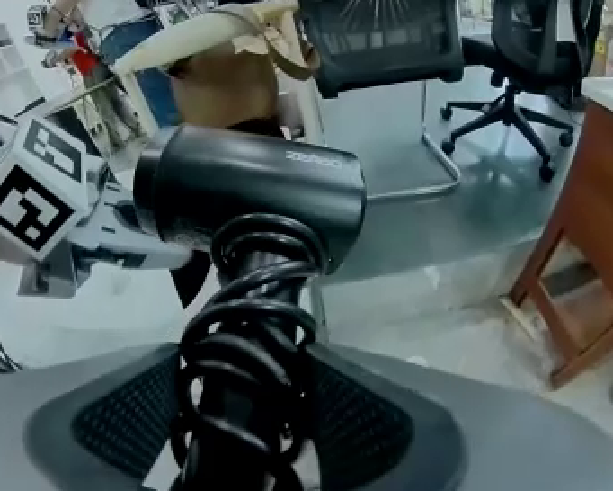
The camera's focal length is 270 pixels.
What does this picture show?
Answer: A gripper with dark textured fingers holds a black hair dryer by its handle, which has a coiled cord wrapped around it, in a room with office chairs.
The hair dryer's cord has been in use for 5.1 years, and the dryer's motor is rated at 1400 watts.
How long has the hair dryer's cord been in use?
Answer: 5.1 years
Would the surface at (x=261, y=96) be farther from the viewpoint than the point at (x=252, y=193)?
Answer: yes
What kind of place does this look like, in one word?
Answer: Office
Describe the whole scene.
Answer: In the foreground, a black hair dryer with its cord wound around the handle is held between two gripper fingers. On the left is a pale device carrying black-and-white square markers, with at least one person partly visible behind it. Black office chairs stand in the background, and part of a reddish-brown wooden piece of furniture is on the right.
